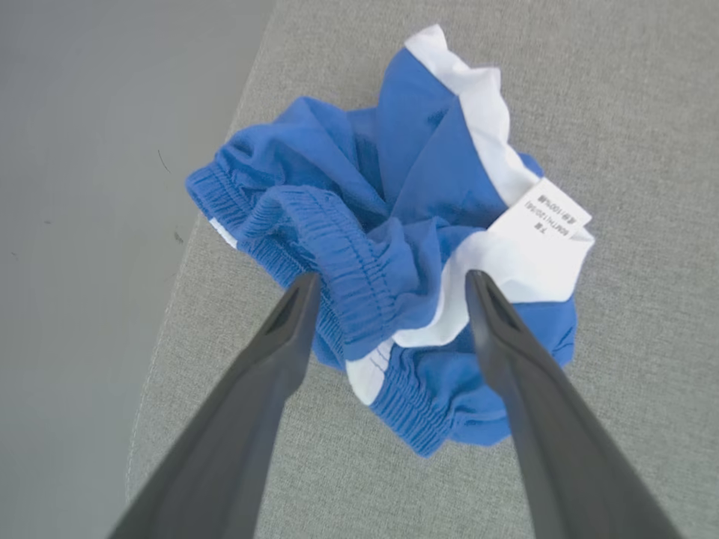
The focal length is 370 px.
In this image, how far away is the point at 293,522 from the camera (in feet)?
0.68

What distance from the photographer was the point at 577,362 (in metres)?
0.17

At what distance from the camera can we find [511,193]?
13.4 centimetres

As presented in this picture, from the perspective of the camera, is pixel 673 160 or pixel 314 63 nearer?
pixel 673 160

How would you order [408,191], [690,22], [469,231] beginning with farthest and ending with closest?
[690,22] > [408,191] > [469,231]

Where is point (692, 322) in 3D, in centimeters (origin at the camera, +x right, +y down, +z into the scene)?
(15.9, 2.6, 16.4)

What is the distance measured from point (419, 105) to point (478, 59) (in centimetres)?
6.6

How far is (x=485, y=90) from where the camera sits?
14.6 cm

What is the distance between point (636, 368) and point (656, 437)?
3.3 cm

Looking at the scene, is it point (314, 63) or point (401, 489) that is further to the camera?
point (314, 63)

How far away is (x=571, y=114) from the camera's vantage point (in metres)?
0.19

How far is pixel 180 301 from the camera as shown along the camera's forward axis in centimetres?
24.0

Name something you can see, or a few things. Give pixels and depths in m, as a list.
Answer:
- small white tag (540,213): 0.126 m
- garment (424,188): 0.153 m

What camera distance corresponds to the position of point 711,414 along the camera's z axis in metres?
0.16

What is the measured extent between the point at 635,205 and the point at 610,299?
0.164 ft

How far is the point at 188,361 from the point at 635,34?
0.33 m

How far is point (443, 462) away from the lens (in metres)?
0.18

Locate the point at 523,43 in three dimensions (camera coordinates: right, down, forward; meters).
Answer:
(0.093, -0.130, 0.197)
